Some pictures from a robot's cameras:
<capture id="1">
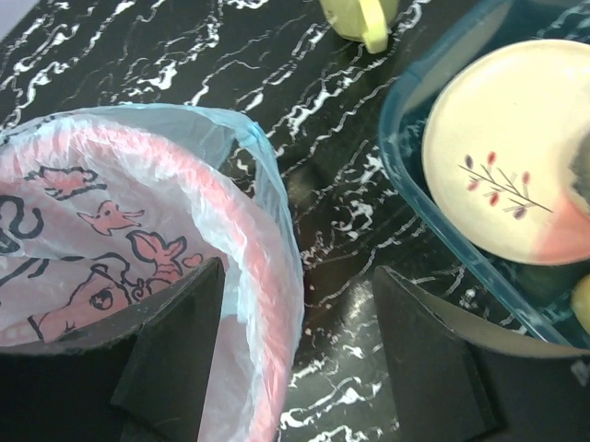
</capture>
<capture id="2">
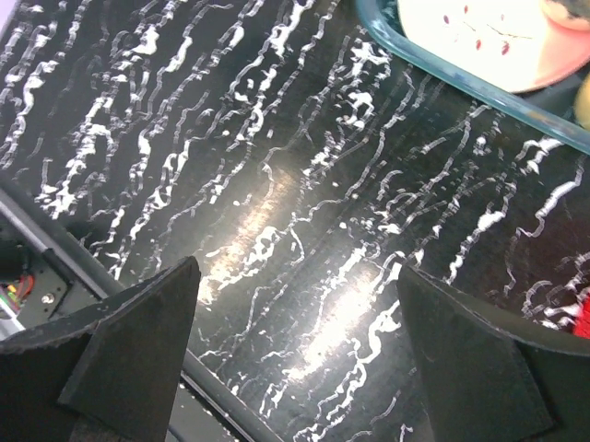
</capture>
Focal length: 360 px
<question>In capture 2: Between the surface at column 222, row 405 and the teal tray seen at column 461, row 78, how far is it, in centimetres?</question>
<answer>It comes to 46.1 centimetres.</answer>
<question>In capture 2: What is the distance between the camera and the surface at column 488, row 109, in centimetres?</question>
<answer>Depth: 37.9 centimetres.</answer>
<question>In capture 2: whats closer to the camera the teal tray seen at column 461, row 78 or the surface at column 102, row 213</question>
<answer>The teal tray seen at column 461, row 78.</answer>
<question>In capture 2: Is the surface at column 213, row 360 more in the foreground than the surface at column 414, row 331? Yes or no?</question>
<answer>No</answer>
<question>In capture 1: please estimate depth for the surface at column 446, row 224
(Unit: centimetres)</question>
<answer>I'd estimate 29.3 centimetres.</answer>
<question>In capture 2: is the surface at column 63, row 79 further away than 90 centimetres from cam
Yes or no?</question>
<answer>No</answer>
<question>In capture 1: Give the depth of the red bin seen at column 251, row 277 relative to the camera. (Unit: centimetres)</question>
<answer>Estimated at 18.3 centimetres.</answer>
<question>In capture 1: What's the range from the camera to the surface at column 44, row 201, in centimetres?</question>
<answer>The surface at column 44, row 201 sits about 25.2 centimetres away.</answer>
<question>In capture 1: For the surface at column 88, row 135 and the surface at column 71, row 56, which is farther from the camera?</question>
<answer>The more distant is the surface at column 71, row 56.</answer>
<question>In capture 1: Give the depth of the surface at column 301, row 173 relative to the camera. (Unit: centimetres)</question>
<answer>Depth: 40.9 centimetres.</answer>
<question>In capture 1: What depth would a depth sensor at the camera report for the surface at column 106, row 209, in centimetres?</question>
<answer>The camera is 28.8 centimetres from the surface at column 106, row 209.</answer>
